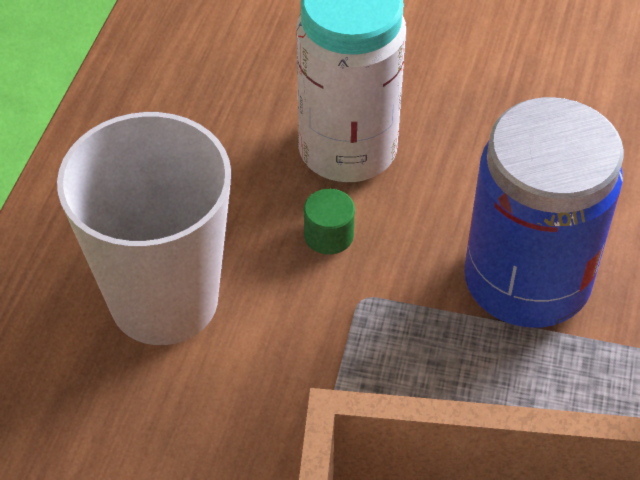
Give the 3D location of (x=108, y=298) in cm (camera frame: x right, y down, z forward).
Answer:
(-11.2, 3.1, 71.4)

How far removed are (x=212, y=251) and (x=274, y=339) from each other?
8.0cm

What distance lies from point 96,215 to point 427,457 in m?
0.232

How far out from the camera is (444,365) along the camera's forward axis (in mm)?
731

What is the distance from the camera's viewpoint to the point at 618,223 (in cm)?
79.2

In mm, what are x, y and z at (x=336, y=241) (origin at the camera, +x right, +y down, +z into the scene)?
(9, 1, 767)

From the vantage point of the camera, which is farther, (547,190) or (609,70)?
(609,70)

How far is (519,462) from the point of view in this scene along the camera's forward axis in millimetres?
594

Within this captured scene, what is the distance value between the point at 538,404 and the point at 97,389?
235 mm

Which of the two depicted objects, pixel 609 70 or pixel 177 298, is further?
pixel 609 70

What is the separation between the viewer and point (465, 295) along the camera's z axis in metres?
0.761

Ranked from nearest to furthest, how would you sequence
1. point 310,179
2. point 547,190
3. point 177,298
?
point 547,190
point 177,298
point 310,179

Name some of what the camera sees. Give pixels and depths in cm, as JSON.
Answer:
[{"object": "jar", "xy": [349, 86], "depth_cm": 73.6}]

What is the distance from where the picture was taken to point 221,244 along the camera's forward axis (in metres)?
0.698

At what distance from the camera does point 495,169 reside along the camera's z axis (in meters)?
0.668

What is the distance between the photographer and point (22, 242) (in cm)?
78.2

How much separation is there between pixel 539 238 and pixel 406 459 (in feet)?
0.464

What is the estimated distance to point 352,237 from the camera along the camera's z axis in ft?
2.554
